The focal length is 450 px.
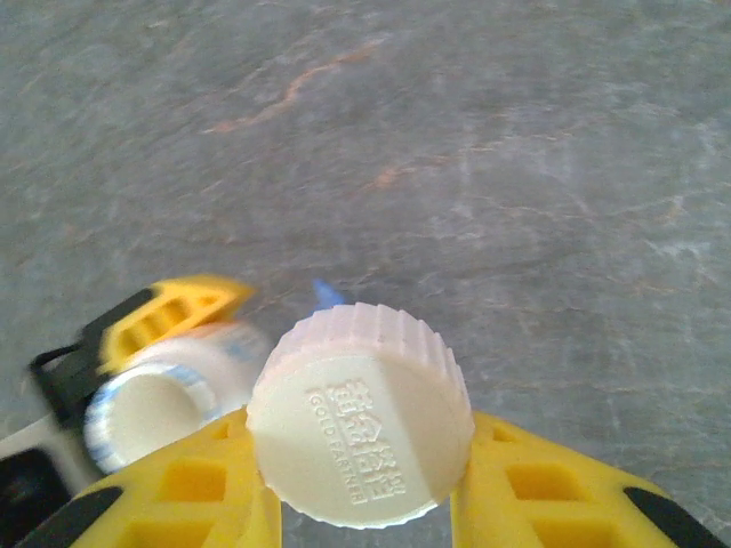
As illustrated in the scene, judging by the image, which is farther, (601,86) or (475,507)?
(601,86)

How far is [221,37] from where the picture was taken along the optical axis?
398 mm

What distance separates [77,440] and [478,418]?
0.616 ft

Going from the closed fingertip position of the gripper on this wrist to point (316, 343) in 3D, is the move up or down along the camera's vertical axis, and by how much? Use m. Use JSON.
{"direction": "up", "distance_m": 0.023}

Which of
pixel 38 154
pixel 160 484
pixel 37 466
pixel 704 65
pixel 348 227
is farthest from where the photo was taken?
pixel 38 154

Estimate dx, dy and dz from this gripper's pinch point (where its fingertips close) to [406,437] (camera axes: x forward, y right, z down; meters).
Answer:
(-0.015, 0.006, -0.006)

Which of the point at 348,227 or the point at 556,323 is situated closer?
the point at 556,323

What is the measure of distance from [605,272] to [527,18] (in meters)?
0.18

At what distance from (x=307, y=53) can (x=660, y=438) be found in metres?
0.38

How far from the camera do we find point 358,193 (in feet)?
1.18

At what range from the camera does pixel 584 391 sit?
11.97 inches

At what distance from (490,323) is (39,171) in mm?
524

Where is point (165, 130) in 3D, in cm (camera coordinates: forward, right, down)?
(43.1, -19.9, -13.6)

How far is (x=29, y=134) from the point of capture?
509 mm

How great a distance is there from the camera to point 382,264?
355mm

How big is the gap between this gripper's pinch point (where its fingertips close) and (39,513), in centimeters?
12.8

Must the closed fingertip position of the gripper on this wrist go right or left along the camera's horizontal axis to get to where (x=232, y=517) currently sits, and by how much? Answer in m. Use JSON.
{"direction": "left", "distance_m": 0.018}

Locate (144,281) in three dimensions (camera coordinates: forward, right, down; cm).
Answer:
(45.5, -23.1, 1.1)

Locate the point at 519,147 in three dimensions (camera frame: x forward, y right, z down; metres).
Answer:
(0.310, 0.104, -0.085)

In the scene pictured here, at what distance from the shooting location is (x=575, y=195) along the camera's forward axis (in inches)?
11.74

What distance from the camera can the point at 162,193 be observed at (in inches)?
17.23

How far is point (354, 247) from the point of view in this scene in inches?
14.27

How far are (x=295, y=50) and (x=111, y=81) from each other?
22.0 centimetres

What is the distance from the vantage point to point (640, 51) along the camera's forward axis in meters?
0.28

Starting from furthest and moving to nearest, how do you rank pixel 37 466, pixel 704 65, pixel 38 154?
pixel 38 154, pixel 704 65, pixel 37 466

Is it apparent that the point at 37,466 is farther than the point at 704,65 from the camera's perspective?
No

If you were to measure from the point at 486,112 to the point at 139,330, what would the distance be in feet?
0.85
